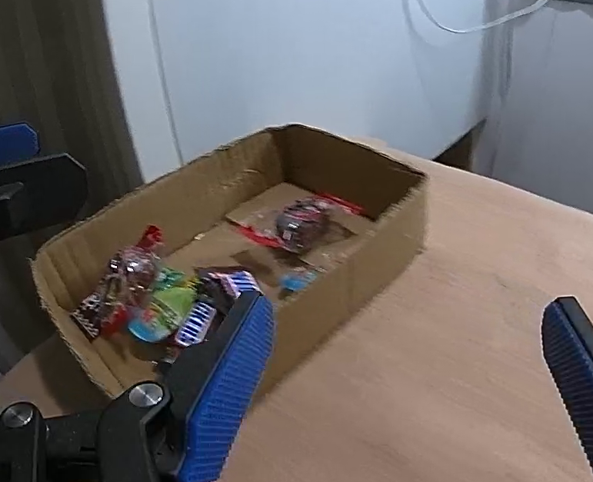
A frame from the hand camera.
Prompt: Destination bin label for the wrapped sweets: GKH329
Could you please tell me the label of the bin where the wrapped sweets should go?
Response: GKH329

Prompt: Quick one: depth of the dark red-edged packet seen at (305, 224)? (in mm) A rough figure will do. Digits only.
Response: 347

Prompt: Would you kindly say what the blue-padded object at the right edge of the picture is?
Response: A gripper finger

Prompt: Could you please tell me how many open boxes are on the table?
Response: There is one open box on the table.

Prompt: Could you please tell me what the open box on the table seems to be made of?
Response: It seems to be made of cardboard.

